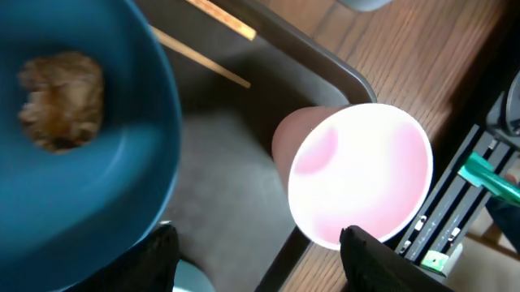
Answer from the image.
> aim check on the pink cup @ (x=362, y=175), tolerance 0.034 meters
No.
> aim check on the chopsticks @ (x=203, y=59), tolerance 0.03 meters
No.
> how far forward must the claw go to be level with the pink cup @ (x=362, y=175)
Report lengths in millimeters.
73 millimeters.
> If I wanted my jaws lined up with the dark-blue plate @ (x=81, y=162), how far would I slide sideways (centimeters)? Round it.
12 centimeters left.
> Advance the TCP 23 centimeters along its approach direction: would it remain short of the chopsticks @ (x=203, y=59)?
No.
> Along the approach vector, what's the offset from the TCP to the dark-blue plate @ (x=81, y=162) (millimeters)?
85 millimeters.
